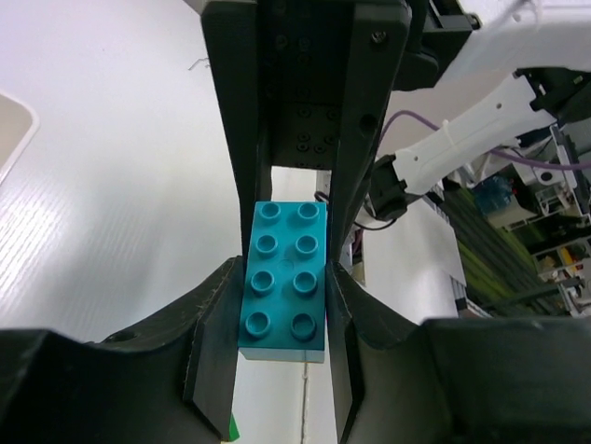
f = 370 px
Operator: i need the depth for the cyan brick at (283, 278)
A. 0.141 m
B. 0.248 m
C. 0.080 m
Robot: A
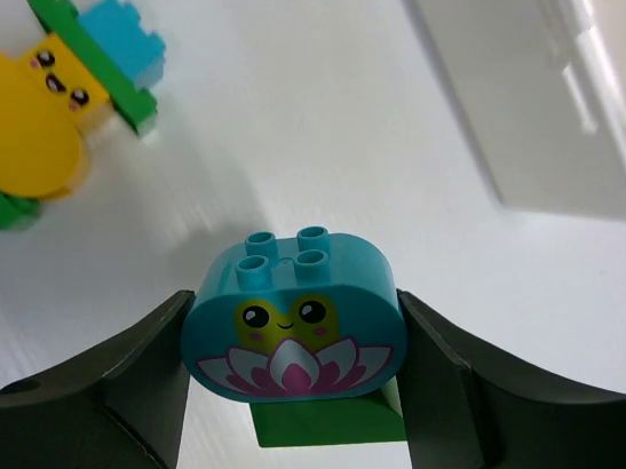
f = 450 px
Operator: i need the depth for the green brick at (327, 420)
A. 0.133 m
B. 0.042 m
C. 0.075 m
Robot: A
